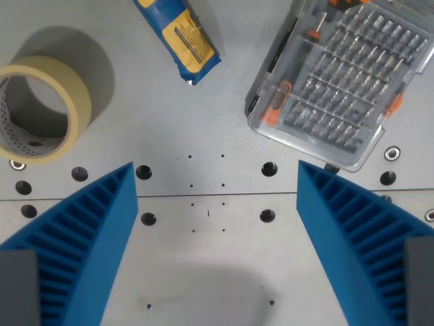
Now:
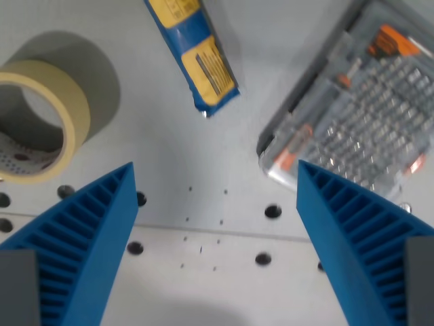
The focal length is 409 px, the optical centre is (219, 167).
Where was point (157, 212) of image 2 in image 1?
[163, 183]
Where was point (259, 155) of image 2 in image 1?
[247, 115]
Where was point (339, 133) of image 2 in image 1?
[317, 84]
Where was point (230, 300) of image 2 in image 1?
[242, 259]
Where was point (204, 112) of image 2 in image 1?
[190, 81]
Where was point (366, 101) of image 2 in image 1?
[338, 51]
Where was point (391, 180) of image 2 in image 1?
[374, 123]
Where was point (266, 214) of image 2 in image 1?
[263, 172]
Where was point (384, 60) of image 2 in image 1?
[349, 11]
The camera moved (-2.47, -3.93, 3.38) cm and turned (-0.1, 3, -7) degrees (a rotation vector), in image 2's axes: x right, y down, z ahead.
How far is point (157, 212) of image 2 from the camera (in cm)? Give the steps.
Match in image 1: (163, 183)
Lens distortion: small
With the camera's turn undone = (163, 183) rotated by (0.1, -3, 7) degrees = (140, 174)
Shift in y = 174 - 212 = -38 px
Pixels from centre = 174 - 167 = 7 px
Depth = (focal length * move down - pixels from centre * move ahead) / shift = (409 * (-3.93) - 7 * 3.38) / (-38) = (-1607.37 - 23.66) / (-38) = -1631.03 / (-38) = 42.9 cm
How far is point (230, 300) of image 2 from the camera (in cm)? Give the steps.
Match in image 1: (242, 259)
Lens distortion: small
With the camera's turn undone = (242, 259) rotated by (0.1, -3, 7) degrees = (209, 259)
Shift in y = 259 - 300 = -41 px
Pixels from centre = 259 - 167 = 92 px
Depth = (focal length * move down - pixels from centre * move ahead) / shift = (409 * (-3.93) - 92 * 3.38) / (-41) = (-1607.37 - 310.96) / (-41) = -1918.33 / (-41) = 46.8 cm
